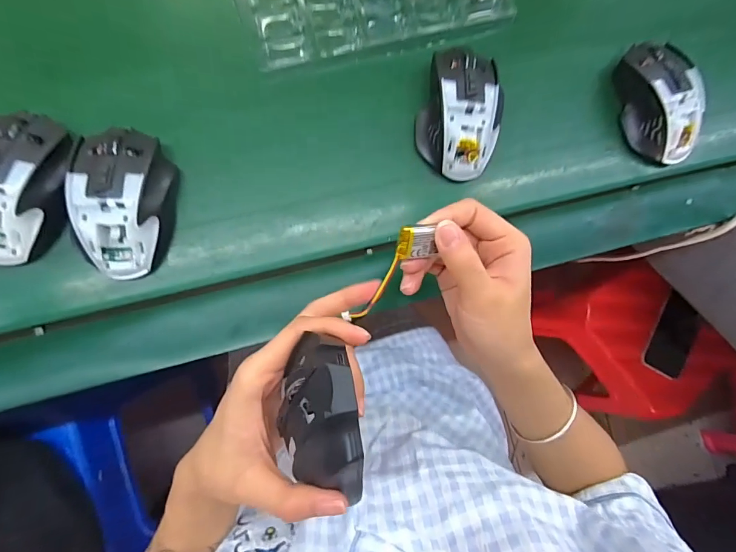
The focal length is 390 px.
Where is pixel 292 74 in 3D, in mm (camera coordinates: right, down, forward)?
(-68, -180, 350)

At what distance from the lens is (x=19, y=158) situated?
29.4 centimetres

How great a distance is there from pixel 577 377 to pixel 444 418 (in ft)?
2.702

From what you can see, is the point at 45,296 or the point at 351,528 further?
the point at 45,296

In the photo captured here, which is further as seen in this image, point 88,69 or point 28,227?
point 88,69

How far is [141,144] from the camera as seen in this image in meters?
0.316

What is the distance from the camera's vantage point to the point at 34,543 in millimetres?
431

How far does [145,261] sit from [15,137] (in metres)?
0.129

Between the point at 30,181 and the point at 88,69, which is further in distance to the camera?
the point at 88,69

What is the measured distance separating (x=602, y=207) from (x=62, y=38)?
0.728 metres

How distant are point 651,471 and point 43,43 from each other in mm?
1901

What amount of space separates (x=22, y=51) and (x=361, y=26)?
500 millimetres

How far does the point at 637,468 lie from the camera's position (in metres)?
1.369

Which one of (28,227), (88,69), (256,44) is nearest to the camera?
(28,227)

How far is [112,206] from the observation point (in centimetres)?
29.3

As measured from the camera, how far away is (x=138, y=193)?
297 mm

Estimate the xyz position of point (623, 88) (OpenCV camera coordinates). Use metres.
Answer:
(0.252, -0.185, 0.388)

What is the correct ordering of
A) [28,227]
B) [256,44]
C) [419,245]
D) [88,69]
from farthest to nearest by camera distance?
[88,69] > [256,44] > [28,227] > [419,245]

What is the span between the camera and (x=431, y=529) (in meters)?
0.263

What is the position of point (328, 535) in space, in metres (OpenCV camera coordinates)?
(-0.027, 0.179, 0.272)

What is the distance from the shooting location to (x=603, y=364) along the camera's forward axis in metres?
0.743

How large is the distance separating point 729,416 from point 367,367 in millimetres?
1259

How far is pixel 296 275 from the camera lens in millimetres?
350
